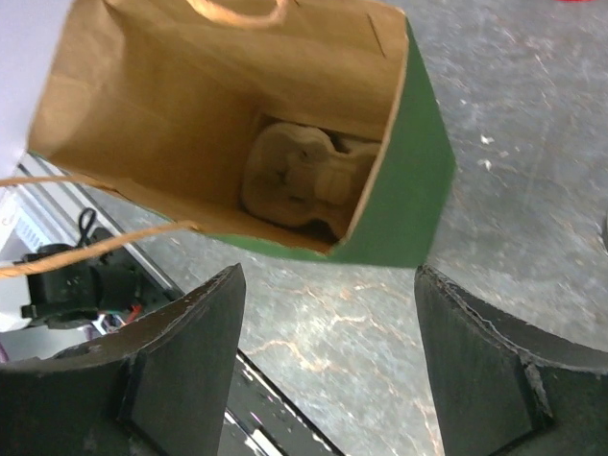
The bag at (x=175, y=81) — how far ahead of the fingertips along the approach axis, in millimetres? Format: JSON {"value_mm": 215}
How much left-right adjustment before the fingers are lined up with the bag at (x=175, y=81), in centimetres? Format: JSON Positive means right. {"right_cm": -12.3}
